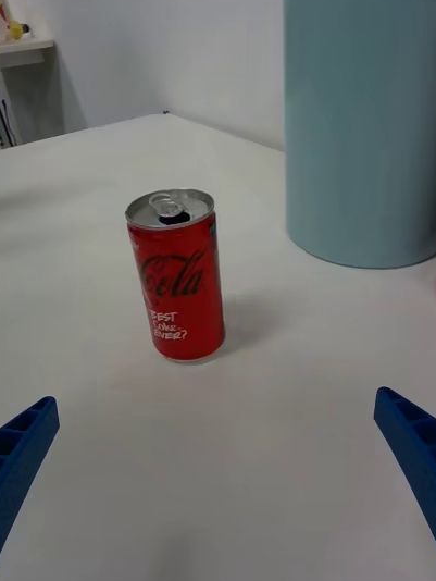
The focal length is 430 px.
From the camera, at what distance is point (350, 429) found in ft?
0.782

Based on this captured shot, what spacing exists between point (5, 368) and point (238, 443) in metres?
0.175

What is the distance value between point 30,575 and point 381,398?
0.171m

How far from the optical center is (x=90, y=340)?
12.45 inches

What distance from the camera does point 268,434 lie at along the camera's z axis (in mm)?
240

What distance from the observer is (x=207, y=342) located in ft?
0.923

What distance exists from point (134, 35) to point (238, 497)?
97.2 cm

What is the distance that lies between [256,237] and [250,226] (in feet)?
0.076

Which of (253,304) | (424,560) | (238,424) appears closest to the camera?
(424,560)

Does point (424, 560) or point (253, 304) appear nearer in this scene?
point (424, 560)

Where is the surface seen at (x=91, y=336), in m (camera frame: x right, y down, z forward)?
(-0.094, 0.035, 0.320)

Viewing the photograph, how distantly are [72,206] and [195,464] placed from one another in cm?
39.6

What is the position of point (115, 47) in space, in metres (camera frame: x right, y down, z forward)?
(-0.246, -0.584, 1.007)

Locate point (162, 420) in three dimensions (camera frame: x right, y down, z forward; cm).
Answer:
(-3.3, 7.7, 25.3)

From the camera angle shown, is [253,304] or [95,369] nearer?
[95,369]

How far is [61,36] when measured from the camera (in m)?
1.304

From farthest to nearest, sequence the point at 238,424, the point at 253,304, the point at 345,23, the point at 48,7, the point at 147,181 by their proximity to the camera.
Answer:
the point at 48,7 → the point at 147,181 → the point at 253,304 → the point at 345,23 → the point at 238,424

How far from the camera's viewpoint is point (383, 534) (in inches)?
7.56

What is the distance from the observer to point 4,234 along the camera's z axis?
1.563ft

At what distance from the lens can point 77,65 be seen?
1282 mm

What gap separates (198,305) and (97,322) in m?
0.111

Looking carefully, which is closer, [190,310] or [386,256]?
[190,310]

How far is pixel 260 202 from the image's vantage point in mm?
489
